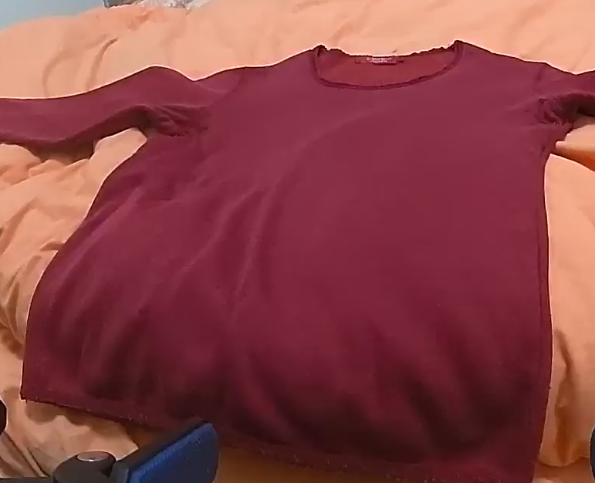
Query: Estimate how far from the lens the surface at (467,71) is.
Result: 58 cm
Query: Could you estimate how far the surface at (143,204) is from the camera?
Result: 46 cm
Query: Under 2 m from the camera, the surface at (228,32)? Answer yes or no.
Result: yes
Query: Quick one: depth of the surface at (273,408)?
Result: 32 cm
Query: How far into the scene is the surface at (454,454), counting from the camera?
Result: 30 cm
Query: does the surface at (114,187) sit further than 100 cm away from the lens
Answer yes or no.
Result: no
